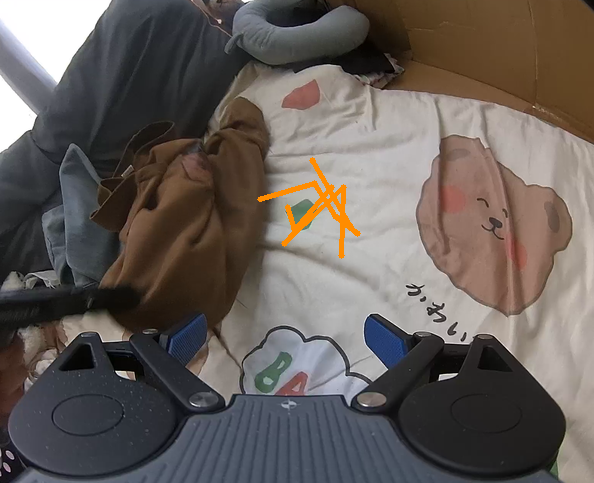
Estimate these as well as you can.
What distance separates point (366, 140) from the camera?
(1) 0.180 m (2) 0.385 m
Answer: 2
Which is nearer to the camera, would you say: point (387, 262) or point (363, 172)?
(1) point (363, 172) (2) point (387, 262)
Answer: 2
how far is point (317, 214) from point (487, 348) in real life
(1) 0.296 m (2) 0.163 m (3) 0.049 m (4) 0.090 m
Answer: 1
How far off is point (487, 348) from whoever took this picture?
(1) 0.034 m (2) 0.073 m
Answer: 2
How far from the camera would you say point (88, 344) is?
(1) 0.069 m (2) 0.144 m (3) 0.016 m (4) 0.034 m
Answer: 1
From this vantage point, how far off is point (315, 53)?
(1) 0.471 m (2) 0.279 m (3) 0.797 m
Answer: 1
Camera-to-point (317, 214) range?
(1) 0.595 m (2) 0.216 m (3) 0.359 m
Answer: 3
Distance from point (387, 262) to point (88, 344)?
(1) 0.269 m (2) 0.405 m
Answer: 1
